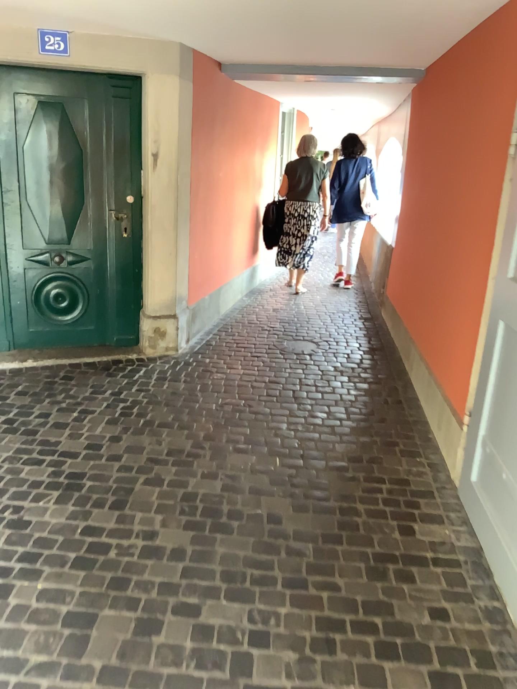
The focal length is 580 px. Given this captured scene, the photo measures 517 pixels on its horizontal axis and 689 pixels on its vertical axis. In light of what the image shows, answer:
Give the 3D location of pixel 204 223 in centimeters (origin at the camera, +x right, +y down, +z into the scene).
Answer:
(-41, -87, 443)

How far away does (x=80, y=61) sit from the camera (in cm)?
345

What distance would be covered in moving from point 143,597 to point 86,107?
3.04m

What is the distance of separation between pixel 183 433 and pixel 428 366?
60.4 inches

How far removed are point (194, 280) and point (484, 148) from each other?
7.75 ft

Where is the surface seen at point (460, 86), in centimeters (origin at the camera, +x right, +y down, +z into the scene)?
(110, -135, 311)

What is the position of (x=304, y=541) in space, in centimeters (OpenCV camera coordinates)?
(19, 81, 228)

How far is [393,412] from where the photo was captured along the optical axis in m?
3.46

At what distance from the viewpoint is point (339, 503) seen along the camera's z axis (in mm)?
2533

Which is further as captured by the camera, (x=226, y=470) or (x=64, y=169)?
(x=64, y=169)

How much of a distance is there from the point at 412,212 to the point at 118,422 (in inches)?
102

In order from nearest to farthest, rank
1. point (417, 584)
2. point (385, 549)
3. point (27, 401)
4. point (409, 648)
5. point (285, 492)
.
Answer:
point (409, 648) < point (417, 584) < point (385, 549) < point (285, 492) < point (27, 401)

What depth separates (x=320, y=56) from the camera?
12.2 feet

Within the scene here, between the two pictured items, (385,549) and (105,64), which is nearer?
(385,549)

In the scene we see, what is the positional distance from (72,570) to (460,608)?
1.37 m

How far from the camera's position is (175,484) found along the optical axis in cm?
263

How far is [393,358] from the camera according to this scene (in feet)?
14.2

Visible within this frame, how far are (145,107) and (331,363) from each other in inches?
84.6

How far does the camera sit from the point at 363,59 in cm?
379

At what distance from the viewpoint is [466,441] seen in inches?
99.2

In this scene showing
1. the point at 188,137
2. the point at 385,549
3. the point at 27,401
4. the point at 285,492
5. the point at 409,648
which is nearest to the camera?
the point at 409,648

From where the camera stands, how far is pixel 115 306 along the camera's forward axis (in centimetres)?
417

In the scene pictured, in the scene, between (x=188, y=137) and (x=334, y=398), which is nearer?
(x=334, y=398)
